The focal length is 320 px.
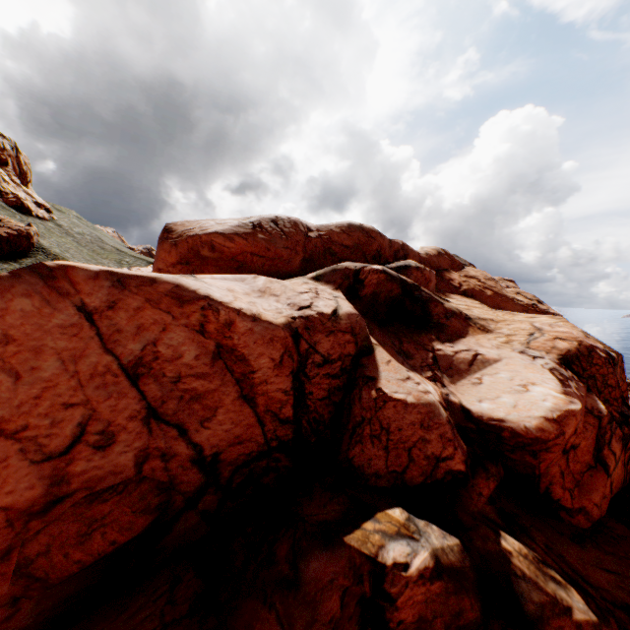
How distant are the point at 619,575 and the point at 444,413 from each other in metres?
8.43

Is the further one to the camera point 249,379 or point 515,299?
point 515,299

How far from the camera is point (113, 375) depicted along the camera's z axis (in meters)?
11.5

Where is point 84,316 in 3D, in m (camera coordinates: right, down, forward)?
(-8.32, 0.05, 11.36)

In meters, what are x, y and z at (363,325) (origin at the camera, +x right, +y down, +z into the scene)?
(2.67, 0.57, 17.27)

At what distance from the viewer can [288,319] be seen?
51.1 ft

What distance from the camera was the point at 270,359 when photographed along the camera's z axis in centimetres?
1430

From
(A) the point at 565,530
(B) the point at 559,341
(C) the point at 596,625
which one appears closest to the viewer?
(C) the point at 596,625

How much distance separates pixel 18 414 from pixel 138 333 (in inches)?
166

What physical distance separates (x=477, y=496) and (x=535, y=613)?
361cm

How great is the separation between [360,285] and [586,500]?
15.6 metres

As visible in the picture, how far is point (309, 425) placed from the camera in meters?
15.2

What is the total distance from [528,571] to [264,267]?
21478mm

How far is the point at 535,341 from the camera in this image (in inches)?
780

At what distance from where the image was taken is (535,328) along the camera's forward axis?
70.2 ft

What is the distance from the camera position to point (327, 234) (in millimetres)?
26375

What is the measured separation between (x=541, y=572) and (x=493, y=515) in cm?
217

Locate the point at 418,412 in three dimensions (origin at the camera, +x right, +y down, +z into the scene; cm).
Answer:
(453, 427, 1373)

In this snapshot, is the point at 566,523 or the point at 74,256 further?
the point at 74,256

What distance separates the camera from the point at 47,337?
1048 centimetres

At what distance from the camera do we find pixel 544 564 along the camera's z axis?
37.4 ft

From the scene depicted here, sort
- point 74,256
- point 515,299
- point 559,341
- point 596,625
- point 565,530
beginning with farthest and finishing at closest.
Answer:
point 74,256, point 515,299, point 559,341, point 565,530, point 596,625

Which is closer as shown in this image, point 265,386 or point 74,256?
point 265,386
